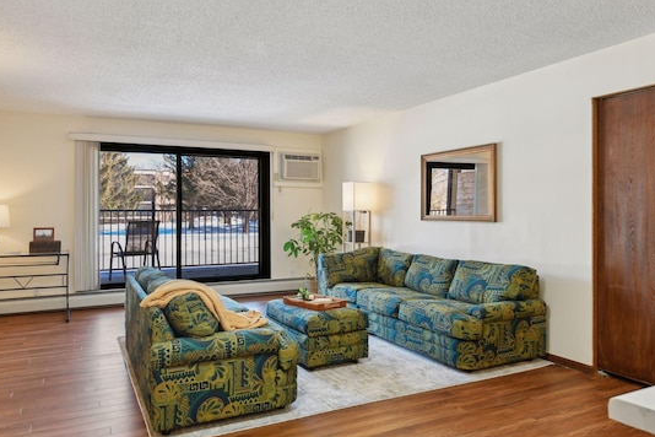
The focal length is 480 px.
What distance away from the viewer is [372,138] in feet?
21.0

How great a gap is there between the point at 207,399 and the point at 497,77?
3.64 meters

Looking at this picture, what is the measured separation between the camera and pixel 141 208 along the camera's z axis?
6552mm

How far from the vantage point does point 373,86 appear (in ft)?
15.4

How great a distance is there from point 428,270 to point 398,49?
220 cm

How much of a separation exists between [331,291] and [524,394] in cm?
234

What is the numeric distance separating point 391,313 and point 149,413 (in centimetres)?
230

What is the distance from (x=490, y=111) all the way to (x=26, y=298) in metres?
5.71

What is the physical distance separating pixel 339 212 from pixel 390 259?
197cm

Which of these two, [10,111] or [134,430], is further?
[10,111]

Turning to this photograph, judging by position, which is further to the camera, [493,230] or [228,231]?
[228,231]

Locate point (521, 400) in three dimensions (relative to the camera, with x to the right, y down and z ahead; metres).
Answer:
(1.28, 1.20, 3.23)

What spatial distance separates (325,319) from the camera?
377 centimetres

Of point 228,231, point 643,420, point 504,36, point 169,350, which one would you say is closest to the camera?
point 643,420

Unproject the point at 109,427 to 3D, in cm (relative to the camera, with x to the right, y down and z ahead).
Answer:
(-126, 121, 273)

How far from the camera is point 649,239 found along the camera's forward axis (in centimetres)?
348

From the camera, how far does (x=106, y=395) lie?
320 centimetres

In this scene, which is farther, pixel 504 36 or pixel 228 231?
pixel 228 231

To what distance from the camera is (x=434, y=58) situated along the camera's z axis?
385 centimetres

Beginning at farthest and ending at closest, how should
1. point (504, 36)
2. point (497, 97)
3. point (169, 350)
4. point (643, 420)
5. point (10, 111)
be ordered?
point (10, 111), point (497, 97), point (504, 36), point (169, 350), point (643, 420)

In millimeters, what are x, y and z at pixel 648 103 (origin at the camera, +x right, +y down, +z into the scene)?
(2262, -812, 3459)

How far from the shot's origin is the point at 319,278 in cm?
552

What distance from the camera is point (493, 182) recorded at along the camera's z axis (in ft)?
14.9
